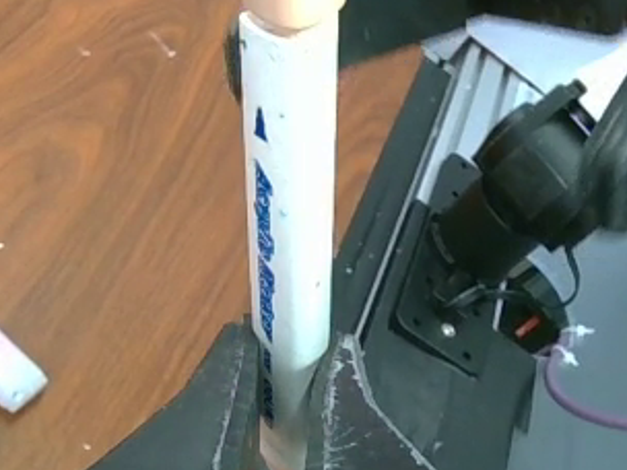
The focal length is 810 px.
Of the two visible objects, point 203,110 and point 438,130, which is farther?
point 438,130

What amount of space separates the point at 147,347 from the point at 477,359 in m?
0.220

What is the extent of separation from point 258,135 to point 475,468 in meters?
0.407

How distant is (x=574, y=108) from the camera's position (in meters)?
0.472

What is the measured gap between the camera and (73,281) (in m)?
0.414

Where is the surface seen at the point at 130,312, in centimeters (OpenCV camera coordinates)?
(-9.5, 4.0, 42.1)

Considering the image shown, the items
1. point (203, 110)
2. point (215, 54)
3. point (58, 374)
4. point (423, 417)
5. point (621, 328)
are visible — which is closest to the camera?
point (58, 374)

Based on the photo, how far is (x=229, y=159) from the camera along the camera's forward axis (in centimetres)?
52.5

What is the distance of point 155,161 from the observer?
0.491 metres

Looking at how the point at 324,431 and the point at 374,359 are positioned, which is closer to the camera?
the point at 324,431

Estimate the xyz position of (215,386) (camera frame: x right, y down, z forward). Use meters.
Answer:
(-0.013, 0.021, 0.112)

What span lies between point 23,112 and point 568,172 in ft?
1.037

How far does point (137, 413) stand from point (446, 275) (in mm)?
242

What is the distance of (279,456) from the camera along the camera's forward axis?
0.142 m

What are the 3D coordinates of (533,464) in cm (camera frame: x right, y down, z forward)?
(13.6, 14.2, 49.6)

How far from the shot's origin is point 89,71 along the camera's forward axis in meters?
0.506

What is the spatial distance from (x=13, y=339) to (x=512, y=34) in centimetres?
57.6

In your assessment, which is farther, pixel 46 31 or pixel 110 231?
pixel 46 31

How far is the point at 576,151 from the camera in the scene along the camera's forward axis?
46.6 centimetres

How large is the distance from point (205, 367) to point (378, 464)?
1.68 inches

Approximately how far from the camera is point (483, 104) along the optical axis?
0.739 m

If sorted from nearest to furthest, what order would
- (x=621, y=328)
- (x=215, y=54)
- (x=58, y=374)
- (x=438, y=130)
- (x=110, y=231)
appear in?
(x=58, y=374) < (x=110, y=231) < (x=215, y=54) < (x=621, y=328) < (x=438, y=130)

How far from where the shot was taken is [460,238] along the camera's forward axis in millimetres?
542
